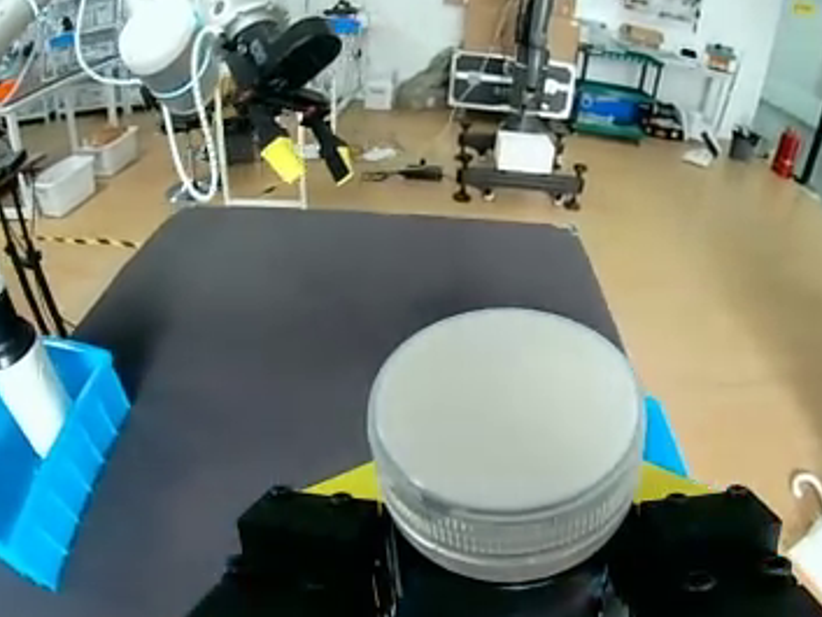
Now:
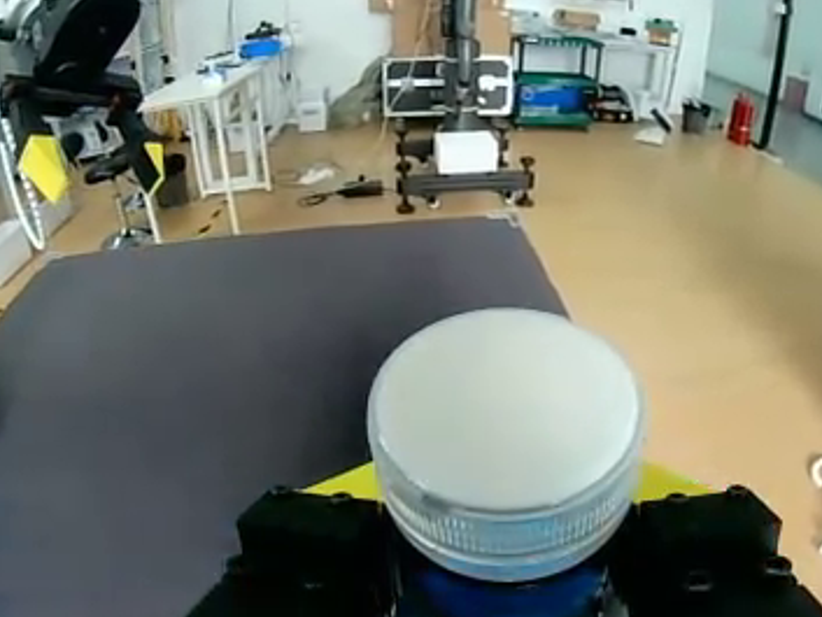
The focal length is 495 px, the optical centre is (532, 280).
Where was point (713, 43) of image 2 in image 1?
[770, 74]
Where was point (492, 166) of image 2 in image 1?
[547, 168]
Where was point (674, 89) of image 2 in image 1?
[725, 115]
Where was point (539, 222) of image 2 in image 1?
[585, 227]
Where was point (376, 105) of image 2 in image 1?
[441, 93]
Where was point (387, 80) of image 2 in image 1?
[455, 71]
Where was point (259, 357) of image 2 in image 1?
[392, 307]
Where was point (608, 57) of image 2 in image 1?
[667, 75]
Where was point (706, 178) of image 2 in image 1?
[745, 204]
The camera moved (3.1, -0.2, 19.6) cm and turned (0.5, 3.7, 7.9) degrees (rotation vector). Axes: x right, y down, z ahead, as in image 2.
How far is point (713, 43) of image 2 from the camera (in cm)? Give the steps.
Same point in image 1: (770, 74)
Lens distortion: too large to triangulate
Depth by eye ≈ 429.5 cm
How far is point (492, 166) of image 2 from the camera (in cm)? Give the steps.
Same point in image 1: (547, 168)
Lens distortion: small
Corrected for the turn = (547, 168) rotated by (-0.5, -3.7, -7.9) degrees = (500, 174)
Disparity in x = 500 - 492 = 8 px, too small to triangulate
Depth by eye ≈ 240.5 cm
